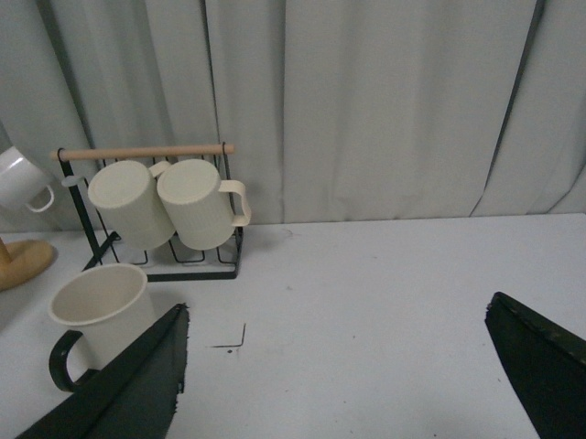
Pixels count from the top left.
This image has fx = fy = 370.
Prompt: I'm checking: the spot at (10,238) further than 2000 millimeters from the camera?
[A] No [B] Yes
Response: [A] No

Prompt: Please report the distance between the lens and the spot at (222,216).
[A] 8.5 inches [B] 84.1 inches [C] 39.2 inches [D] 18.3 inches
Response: [D] 18.3 inches

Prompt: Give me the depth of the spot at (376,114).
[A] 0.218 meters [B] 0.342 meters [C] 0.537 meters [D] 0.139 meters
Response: [C] 0.537 meters

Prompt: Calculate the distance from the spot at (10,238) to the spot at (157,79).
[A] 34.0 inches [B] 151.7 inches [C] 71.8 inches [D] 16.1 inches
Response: [D] 16.1 inches

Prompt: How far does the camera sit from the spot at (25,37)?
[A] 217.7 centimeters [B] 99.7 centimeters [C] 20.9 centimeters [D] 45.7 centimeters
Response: [D] 45.7 centimeters

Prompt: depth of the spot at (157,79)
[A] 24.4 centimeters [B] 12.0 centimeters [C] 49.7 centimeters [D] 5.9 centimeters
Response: [C] 49.7 centimeters

